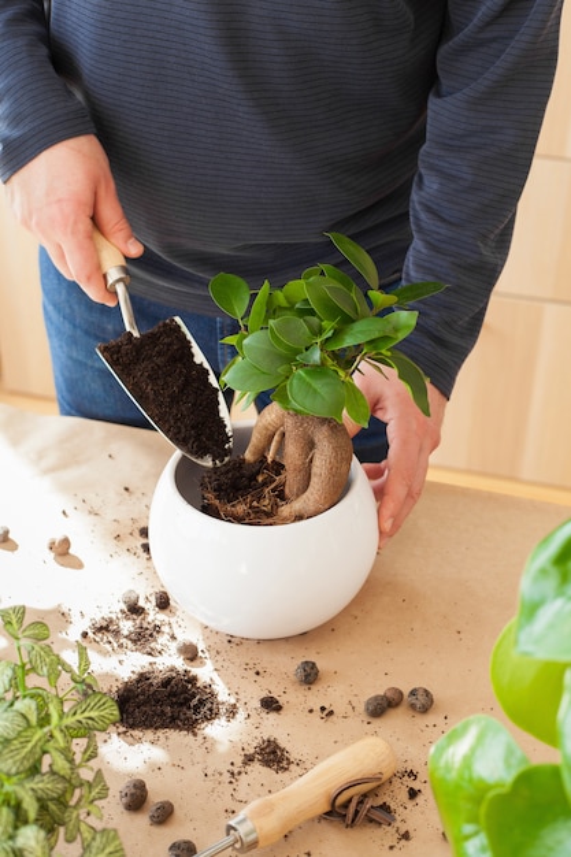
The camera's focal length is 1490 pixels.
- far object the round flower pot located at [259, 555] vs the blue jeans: blue jeans
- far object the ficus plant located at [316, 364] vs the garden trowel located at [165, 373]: garden trowel
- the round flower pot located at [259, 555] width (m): 0.17
